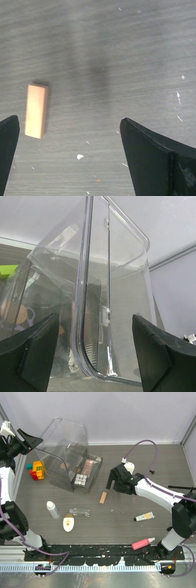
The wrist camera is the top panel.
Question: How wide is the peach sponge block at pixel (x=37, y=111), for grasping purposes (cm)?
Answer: Around 2.8 cm.

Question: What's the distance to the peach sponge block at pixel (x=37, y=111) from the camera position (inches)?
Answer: Around 9.5 in.

